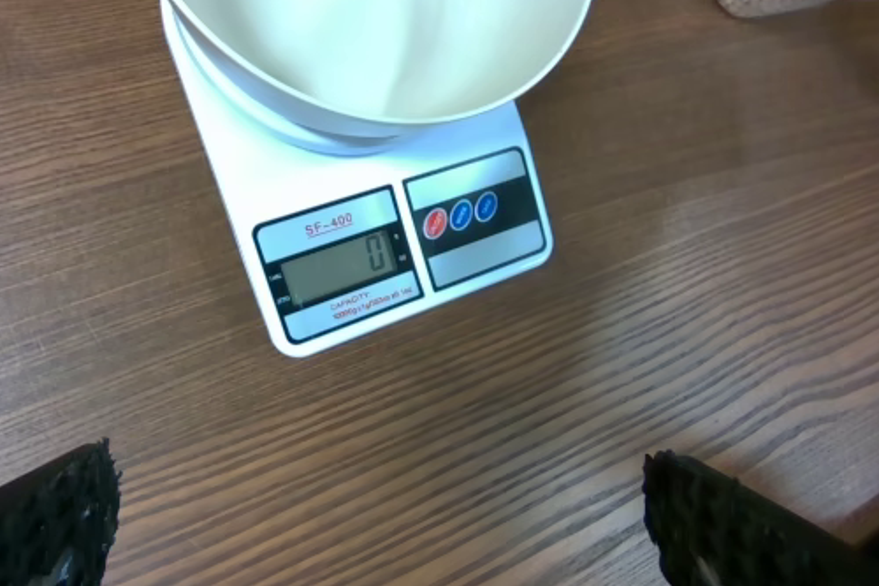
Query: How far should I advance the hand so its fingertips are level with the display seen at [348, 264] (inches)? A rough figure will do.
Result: 6in.
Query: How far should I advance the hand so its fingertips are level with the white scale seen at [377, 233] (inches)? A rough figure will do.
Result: 7in.
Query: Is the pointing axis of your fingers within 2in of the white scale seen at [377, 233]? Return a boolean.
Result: True
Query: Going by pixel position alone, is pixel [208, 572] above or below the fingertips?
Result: Below.
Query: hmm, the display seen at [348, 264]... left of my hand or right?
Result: Left.
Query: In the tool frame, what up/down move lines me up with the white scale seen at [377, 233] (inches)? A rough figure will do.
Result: Down by 1in.
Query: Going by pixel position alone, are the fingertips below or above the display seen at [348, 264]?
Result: Below.
